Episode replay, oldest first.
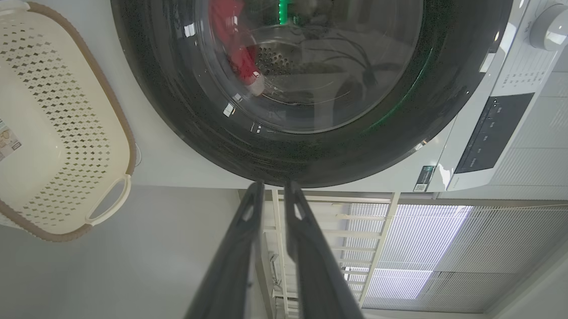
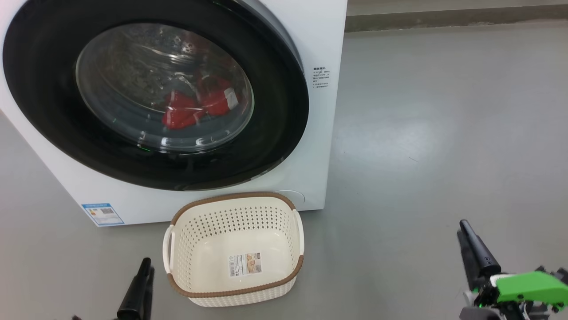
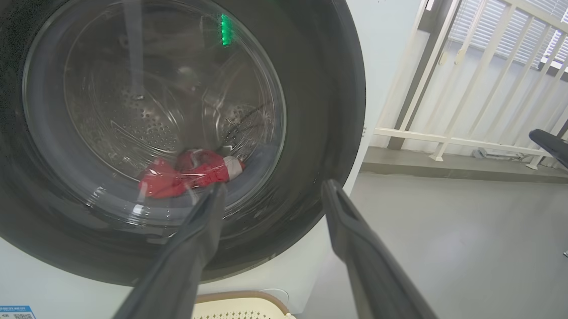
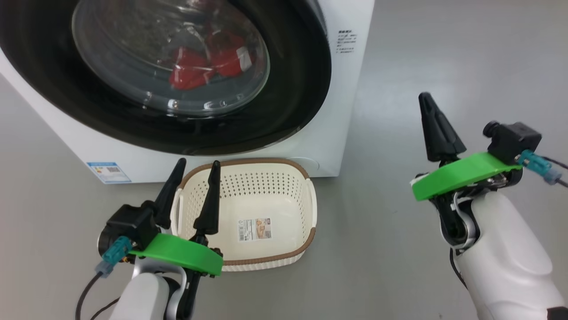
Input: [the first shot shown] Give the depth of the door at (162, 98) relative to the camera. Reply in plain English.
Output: The camera is 13.9 inches from the door at (162, 98).
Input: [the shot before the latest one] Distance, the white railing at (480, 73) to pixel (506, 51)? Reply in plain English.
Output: Just about 7.2 inches.
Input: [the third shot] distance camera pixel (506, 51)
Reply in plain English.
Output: Roughly 52.3 inches from the viewpoint.
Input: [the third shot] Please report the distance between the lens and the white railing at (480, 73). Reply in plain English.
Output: Somewhere near 53.4 inches.
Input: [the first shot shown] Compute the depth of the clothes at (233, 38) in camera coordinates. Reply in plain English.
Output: I'd estimate 15.6 inches.
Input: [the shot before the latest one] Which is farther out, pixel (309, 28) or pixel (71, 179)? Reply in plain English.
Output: It's pixel (71, 179).
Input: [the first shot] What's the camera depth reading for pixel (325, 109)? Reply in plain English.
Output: Approximately 16.4 inches.
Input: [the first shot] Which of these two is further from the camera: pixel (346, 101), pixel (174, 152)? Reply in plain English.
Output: Farther: pixel (174, 152)
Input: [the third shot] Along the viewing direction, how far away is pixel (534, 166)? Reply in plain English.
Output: Depth: 58.1 inches.
